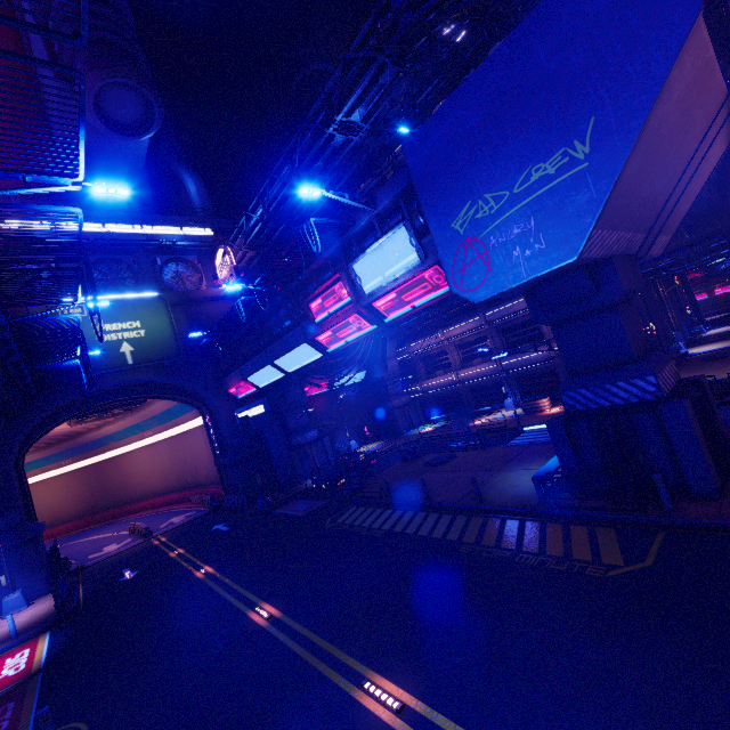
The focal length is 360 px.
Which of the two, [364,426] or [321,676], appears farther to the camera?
[364,426]

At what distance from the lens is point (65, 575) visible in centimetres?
2158

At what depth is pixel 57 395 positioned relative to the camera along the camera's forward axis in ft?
81.5

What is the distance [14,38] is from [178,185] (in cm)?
1875

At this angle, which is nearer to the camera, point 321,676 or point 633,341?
point 321,676

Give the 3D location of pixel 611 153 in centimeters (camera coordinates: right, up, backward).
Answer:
(571, 489, -844)

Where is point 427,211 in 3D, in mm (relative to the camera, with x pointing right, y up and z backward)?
(2118, 5228, -12438)

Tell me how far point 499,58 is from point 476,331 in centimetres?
2641

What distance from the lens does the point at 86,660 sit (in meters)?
12.8

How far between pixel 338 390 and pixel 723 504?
3284cm

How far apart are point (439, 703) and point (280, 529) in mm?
15252

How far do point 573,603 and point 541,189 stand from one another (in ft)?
33.3

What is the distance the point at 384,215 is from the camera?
15.0 meters

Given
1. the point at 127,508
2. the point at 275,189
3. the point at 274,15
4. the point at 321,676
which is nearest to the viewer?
the point at 321,676

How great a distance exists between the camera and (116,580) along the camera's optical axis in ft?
68.8

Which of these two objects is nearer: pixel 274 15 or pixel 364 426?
pixel 364 426

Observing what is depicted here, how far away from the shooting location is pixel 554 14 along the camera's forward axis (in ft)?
28.6

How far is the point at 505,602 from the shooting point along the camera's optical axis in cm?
895

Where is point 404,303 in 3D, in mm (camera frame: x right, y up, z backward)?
(1658, 2571, -15375)

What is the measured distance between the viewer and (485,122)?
1041cm

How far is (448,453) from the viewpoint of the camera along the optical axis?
80.7 ft

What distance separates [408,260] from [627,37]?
7.60 metres

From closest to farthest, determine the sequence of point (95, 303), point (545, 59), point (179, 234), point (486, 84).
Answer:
point (545, 59) → point (486, 84) → point (95, 303) → point (179, 234)
